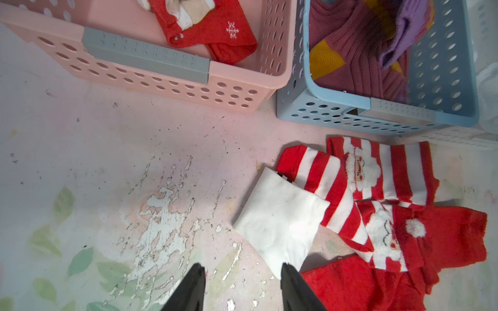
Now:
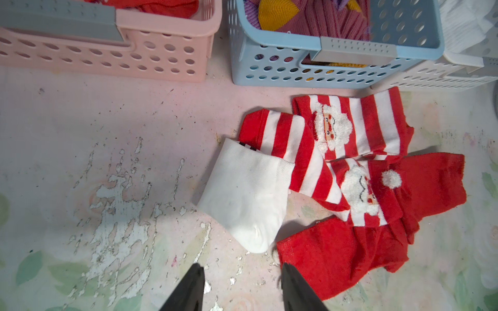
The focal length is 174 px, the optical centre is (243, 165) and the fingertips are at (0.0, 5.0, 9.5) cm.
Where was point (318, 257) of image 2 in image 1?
[339, 294]
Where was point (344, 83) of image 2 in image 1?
[377, 130]
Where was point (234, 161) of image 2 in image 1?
[272, 190]
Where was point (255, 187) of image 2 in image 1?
[289, 218]
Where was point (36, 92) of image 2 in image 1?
[111, 105]
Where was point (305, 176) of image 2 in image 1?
[334, 213]
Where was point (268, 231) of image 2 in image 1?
[296, 261]
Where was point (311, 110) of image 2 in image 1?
[344, 150]
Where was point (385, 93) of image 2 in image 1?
[415, 146]
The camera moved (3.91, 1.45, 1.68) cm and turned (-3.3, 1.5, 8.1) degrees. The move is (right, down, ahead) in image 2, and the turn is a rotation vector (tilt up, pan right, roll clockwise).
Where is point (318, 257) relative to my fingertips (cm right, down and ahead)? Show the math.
In image 1: (339, 294)
Lens distortion: small
Corrected for the turn = (339, 294) rotated by (3.3, -1.5, -8.1) degrees = (345, 264)
Disparity in x = 345 - 318 = 27 px
Pixels from centre = 345 - 243 = 102 px
Depth = (focal length · move right - pixels from centre · move ahead) / disparity = (174 · 3.91 - 102 · 1.68) / 27 = (680.34 - 171.36) / 27 = 508.98 / 27 = 18.9 cm
Right of the camera ≈ 8.1 cm
Down from the camera ≈ 9.3 cm
Offset = (right, down, depth) - fingertips = (8.1, 9.3, 18.9) - (0.0, 5.0, 9.5) = (8.1, 4.3, 9.4) cm
Between the fingers? no
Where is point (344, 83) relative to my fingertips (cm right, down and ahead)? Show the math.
In image 1: (377, 130)
Lens distortion: small
Corrected for the turn = (377, 130) rotated by (3.3, -1.5, -8.1) degrees = (365, 102)
Disparity in x = 365 - 344 = 21 px
Pixels from centre = 365 - 243 = 122 px
Depth = (focal length · move right - pixels from centre · move ahead) / disparity = (174 · 3.91 - 122 · 1.68) / 21 = (680.34 - 204.96) / 21 = 475.38 / 21 = 22.6 cm
Right of the camera ≈ 13.0 cm
Down from the camera ≈ -10.0 cm
Offset = (right, down, depth) - fingertips = (13.0, -10.0, 22.6) - (0.0, 5.0, 9.5) = (13.0, -15.0, 13.1) cm
Between the fingers? no
